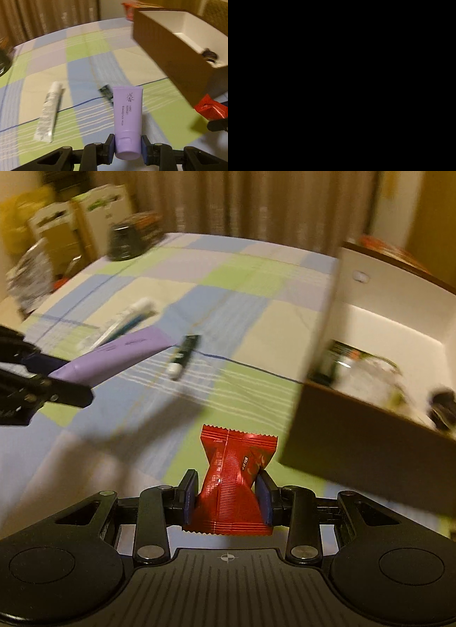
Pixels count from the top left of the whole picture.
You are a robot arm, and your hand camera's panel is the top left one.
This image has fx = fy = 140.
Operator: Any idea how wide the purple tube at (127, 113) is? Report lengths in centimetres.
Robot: 3.0
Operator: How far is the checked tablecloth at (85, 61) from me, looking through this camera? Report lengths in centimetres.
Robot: 39.1
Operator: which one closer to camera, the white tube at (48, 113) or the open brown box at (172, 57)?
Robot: white tube
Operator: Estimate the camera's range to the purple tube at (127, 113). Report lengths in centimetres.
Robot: 15.7
